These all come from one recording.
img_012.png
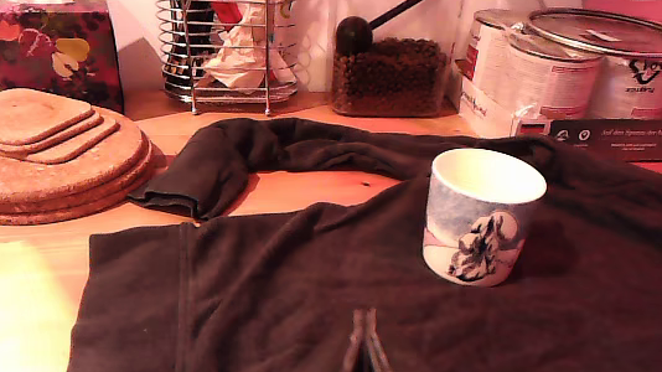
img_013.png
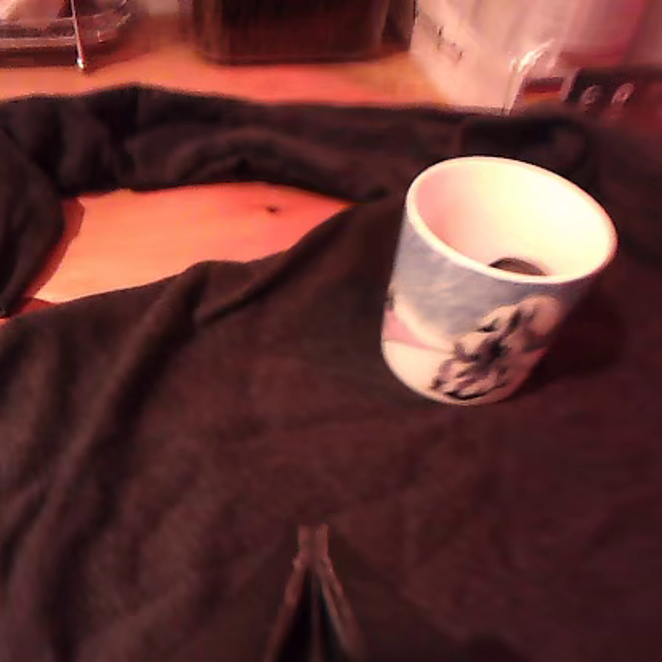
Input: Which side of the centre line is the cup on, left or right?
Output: right
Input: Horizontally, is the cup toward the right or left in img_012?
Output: right
